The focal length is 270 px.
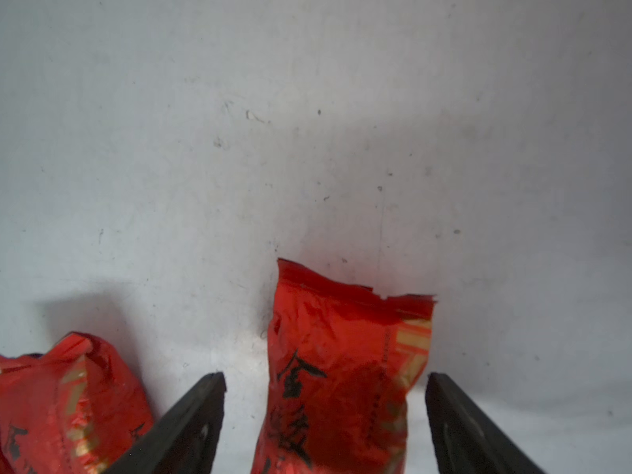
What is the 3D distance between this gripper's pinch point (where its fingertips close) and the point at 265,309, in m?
0.039

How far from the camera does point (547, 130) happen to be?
8.6 cm

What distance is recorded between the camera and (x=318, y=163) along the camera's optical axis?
10.1 centimetres

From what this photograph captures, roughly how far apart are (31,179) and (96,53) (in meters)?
0.061

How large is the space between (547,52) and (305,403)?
131 mm

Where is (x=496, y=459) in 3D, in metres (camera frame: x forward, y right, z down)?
(0.059, 0.041, 0.048)

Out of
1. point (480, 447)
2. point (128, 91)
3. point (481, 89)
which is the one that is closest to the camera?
point (480, 447)

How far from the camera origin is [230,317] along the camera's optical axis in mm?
117

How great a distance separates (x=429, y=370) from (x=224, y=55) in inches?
5.47

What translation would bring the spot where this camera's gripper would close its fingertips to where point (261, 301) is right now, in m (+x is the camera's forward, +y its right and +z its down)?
(0.018, -0.027, -0.025)

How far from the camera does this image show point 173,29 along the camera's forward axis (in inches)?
4.08

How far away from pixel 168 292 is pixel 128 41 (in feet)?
0.315

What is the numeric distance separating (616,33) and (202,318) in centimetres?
17.6

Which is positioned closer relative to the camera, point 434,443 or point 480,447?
point 480,447

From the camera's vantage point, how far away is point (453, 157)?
3.63 inches

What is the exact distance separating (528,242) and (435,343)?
0.048 meters

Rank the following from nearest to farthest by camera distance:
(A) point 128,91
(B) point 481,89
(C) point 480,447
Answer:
(C) point 480,447 < (B) point 481,89 < (A) point 128,91

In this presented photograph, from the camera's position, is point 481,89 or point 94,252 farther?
point 94,252

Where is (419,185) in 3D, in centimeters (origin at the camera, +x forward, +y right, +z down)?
(9.6, 3.8, -1.7)

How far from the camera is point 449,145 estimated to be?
9.2 cm

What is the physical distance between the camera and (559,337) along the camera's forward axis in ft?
0.307

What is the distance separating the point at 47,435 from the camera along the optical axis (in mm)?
110

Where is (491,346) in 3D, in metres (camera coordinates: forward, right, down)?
(0.099, 0.067, 0.039)

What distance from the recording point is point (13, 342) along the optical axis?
140mm

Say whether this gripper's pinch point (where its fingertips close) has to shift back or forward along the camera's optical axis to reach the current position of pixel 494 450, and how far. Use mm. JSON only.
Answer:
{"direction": "back", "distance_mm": 35}

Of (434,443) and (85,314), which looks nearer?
(434,443)

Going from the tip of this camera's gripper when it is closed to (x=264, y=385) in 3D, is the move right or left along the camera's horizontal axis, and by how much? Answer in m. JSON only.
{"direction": "left", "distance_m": 0.027}
